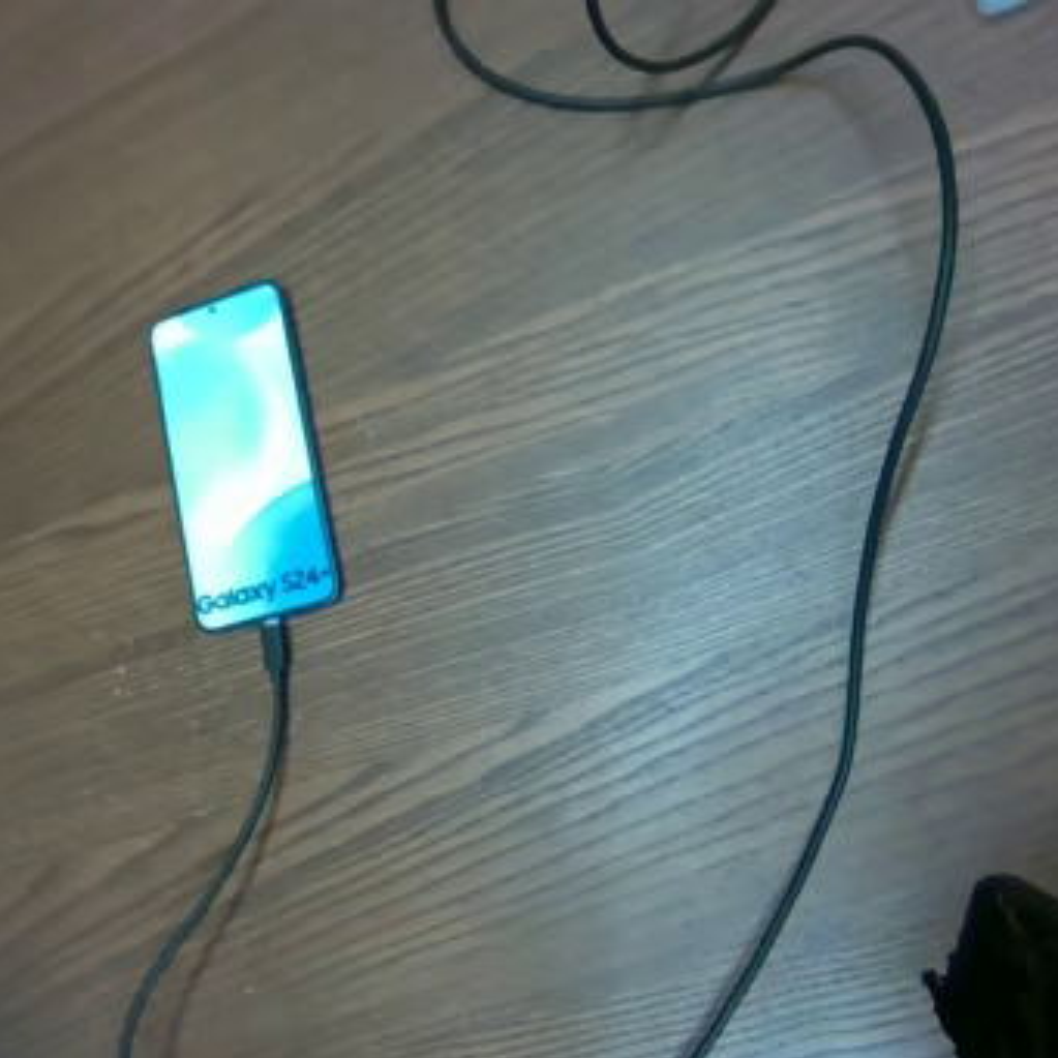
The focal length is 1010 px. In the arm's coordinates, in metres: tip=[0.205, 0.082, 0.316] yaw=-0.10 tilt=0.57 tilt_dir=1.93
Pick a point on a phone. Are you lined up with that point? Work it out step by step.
Phone: at (255, 532)
Spot straight below the gripper: (696, 703)
Offset right in the image ≈ -0.199 m
Offset up in the image ≈ 0.074 m
Image right, in the arm's axes = (cos(yaw), sin(yaw)) = (cos(-0.10), sin(-0.10)) = (0.995, -0.100)
Image up, in the arm's axes = (-sin(yaw), cos(yaw)) = (0.100, 0.995)
Move = offset right × image right + offset up × image up = -0.199 × (0.995, -0.100) + 0.074 × (0.100, 0.995) = (-0.191, 0.094) m
Target = tip + move = (0.205, 0.082) + (-0.191, 0.094) = (0.014, 0.176) m
Length of the move = √((-0.191)² + 0.094²) = 0.213 m
Lined up (within 0.02 m)? 0.213 ≥ 0.02, so no
